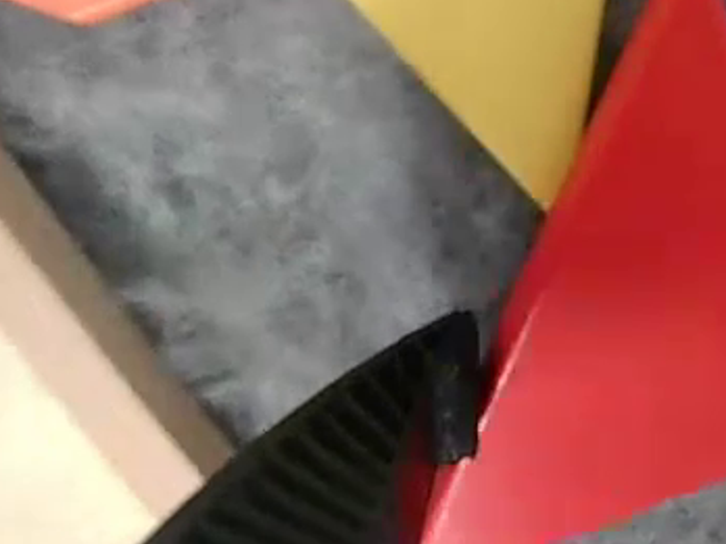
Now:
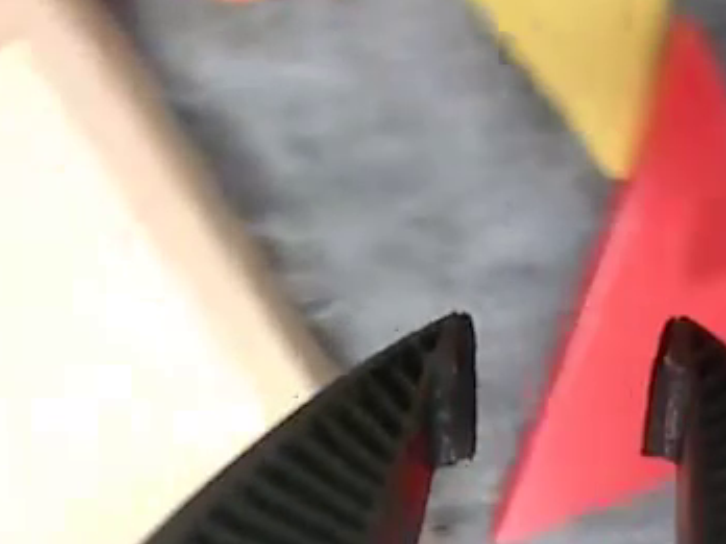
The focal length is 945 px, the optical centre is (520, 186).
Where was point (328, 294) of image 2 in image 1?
[223, 367]
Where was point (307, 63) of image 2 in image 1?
[174, 92]
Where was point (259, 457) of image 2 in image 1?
on the gripper
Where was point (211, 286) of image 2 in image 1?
[70, 372]
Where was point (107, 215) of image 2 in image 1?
out of view
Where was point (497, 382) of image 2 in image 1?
hidden
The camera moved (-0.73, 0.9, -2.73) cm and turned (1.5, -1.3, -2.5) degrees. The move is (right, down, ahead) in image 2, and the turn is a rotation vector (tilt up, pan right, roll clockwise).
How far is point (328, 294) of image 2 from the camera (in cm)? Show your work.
Same point in image 1: (223, 367)
Lens distortion: small
With the camera's turn undone = (223, 367) rotated by (-1.5, 1.3, 2.5) degrees = (237, 379)
Shift in x = 237 - 328 = -91 px
Pixels from centre = 237 - 520 = -283 px
Depth = (focal length × move right - pixels from centre × move ahead) / shift = (945 × (-0.73) - (-283) × (-2.73)) / (-91) = (-689.85 - 772.59) / (-91) = -1462.44 / (-91) = 16.1 cm
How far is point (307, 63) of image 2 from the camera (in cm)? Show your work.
Same point in image 1: (174, 92)
Lens distortion: small
With the camera's turn undone = (174, 92) rotated by (-1.5, 1.3, 2.5) degrees = (203, 103)
Shift in x = 203 - 307 = -104 px
Pixels from centre = 203 - 520 = -317 px
Depth = (focal length × move right - pixels from centre × move ahead) / shift = (945 × (-0.73) - (-317) × (-2.73)) / (-104) = (-689.85 - 865.41) / (-104) = -1555.26 / (-104) = 15.0 cm
